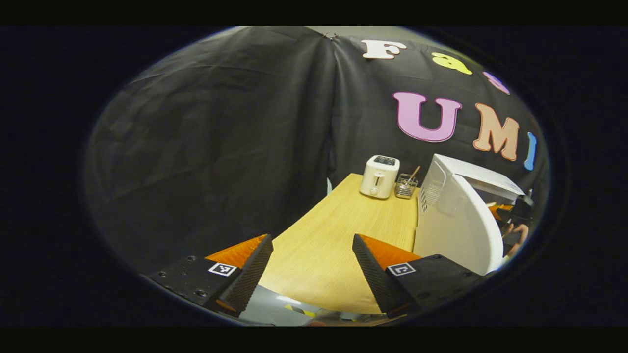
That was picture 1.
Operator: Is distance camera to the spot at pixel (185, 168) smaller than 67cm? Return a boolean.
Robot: True
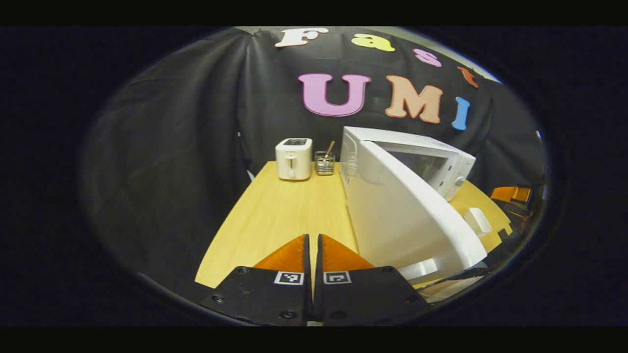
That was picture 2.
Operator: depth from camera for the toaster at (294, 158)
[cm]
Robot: 53.4cm.
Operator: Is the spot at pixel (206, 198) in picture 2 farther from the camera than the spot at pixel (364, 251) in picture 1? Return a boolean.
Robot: True
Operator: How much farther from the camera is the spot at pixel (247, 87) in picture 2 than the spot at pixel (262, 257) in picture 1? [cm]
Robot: 47.7cm.
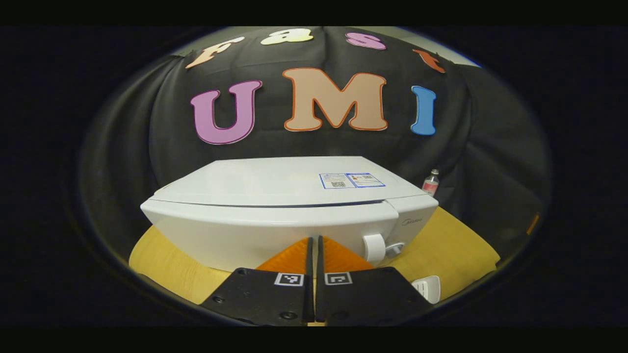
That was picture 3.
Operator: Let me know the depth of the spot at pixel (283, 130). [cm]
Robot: 48.3cm.
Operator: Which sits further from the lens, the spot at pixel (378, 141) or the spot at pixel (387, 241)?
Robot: The spot at pixel (378, 141).
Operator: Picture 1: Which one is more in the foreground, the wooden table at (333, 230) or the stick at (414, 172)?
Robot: The wooden table.
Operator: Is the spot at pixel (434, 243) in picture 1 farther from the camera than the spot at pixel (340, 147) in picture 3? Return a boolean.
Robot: False
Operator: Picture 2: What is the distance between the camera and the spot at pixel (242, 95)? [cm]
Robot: 60.0cm.
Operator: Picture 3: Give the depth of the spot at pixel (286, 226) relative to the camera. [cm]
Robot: 12.9cm.
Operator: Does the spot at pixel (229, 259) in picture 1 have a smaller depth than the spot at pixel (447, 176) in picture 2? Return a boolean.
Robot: True
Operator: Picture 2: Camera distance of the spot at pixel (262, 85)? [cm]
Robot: 60.1cm.
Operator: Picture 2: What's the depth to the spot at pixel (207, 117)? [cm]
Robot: 47.6cm.
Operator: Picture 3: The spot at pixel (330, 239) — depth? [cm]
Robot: 12.8cm.
